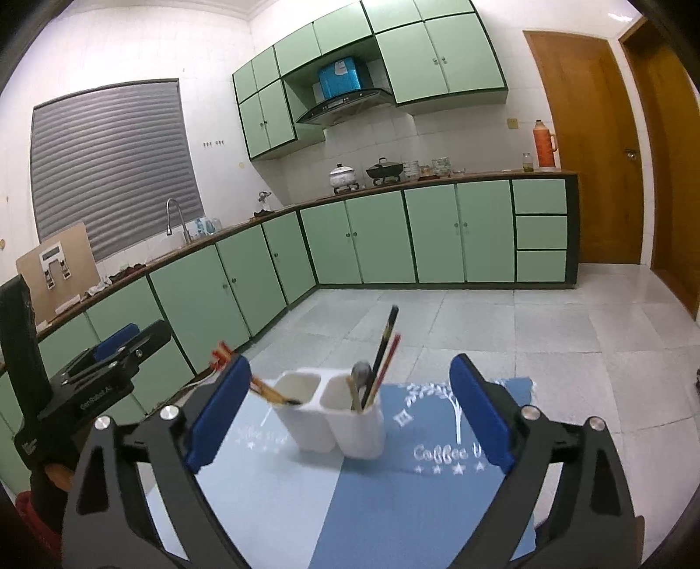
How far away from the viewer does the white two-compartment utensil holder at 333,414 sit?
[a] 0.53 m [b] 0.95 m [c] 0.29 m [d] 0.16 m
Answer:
[c] 0.29 m
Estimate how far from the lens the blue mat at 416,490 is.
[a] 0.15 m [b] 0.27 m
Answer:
[b] 0.27 m
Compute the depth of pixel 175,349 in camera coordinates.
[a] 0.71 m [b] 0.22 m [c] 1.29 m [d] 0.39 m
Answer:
[c] 1.29 m
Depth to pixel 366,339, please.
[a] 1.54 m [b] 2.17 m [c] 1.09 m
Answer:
[a] 1.54 m
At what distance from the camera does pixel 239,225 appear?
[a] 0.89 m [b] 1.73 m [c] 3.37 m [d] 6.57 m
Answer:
[b] 1.73 m
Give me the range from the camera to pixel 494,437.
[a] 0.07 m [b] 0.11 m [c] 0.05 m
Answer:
[a] 0.07 m
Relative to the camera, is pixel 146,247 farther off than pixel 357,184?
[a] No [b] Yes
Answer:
[a] No
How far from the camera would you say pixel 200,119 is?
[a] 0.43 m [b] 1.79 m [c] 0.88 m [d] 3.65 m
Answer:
[b] 1.79 m
